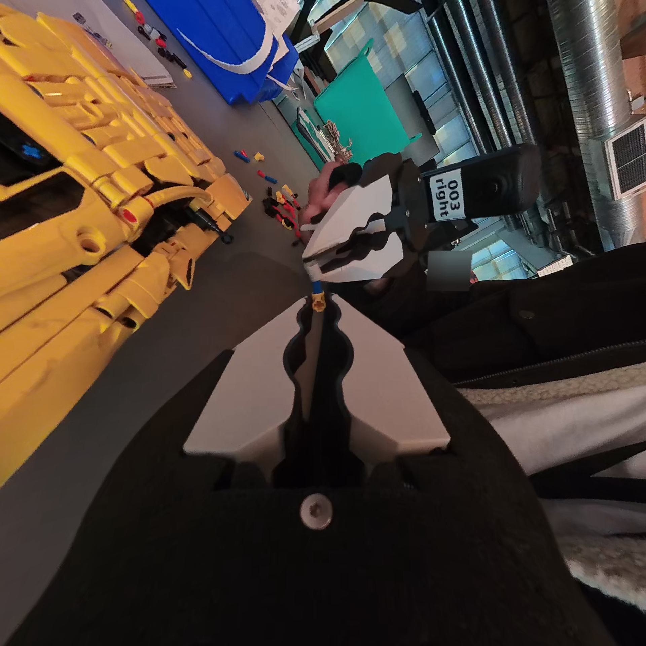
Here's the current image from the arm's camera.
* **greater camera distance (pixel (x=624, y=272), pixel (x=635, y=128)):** pixel (x=635, y=128)
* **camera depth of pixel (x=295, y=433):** 74 millimetres
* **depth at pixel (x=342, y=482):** 187 millimetres
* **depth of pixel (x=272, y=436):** 67 millimetres
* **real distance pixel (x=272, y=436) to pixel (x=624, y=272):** 394 millimetres
